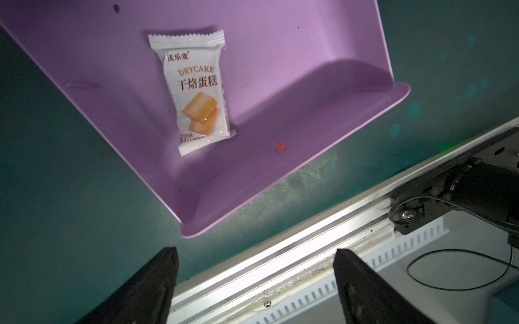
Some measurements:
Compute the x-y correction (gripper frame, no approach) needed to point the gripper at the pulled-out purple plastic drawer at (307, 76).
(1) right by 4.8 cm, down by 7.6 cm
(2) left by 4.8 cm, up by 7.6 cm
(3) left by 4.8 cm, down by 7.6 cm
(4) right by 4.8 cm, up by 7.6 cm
(4)

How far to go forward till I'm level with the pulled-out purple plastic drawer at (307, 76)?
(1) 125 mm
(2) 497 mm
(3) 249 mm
(1)

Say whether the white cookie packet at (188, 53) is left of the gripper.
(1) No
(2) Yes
(2)

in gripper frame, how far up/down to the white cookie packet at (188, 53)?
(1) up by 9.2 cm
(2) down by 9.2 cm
(1)

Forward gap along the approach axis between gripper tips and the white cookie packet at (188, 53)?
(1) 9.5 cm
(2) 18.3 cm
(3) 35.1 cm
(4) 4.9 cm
(1)

